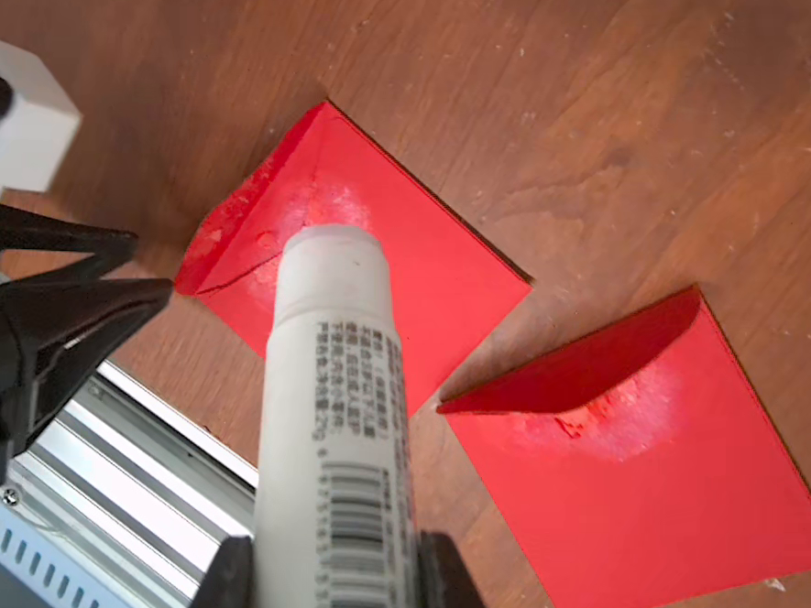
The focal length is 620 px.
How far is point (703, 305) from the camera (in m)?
0.23
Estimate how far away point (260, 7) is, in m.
0.26
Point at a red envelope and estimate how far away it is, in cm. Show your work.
Position in the image: (627, 452)
Edge pixels: (567, 346), (702, 593)
Size in the image = sqrt((702 - 567)^2 + (593 - 346)^2) = 281 px
Real size ≈ 11.2 cm
Depth = focal length * real size / size in the image = 620 * 11.2 / 281 = 24.7 cm
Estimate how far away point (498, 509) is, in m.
0.27
